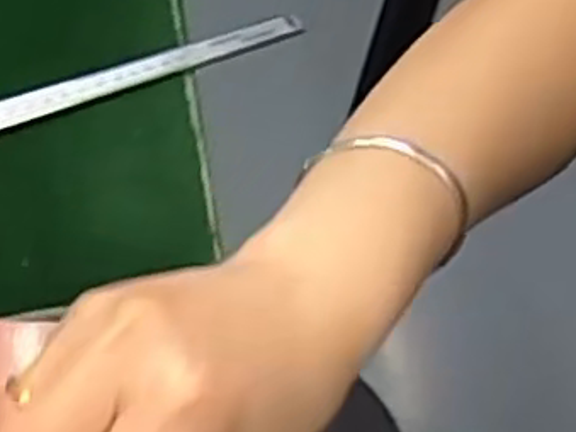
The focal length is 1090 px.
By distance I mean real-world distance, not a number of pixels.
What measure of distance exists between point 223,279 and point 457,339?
1.150ft

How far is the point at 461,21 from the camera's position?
429mm

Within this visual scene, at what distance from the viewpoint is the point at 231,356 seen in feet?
0.880

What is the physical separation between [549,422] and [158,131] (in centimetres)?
27.7

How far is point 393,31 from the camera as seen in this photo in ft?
2.768

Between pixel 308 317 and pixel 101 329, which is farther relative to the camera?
pixel 308 317

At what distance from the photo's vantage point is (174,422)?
0.250 m

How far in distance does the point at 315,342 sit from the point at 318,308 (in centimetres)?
1.4

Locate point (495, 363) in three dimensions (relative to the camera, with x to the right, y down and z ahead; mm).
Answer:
(117, 84, 634)

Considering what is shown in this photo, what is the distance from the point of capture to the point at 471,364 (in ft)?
2.081

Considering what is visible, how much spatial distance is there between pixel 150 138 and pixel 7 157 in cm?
7.8

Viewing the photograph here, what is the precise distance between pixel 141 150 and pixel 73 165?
0.130ft

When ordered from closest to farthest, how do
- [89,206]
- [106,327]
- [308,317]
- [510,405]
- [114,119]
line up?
1. [106,327]
2. [308,317]
3. [89,206]
4. [114,119]
5. [510,405]

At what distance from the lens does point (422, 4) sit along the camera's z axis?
814 mm

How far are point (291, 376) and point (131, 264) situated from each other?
0.229 m

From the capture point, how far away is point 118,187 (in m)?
0.532

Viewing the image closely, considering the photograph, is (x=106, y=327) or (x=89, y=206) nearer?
(x=106, y=327)

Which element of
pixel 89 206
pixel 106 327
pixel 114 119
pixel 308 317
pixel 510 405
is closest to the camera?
pixel 106 327

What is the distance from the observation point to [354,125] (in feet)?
1.262

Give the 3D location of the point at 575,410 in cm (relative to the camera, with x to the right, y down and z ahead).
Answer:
(16.2, 11.1, 63.2)

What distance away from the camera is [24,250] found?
487 mm

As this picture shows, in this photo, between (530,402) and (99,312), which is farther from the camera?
(530,402)

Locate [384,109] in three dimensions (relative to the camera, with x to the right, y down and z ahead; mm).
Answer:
(33, -36, 388)
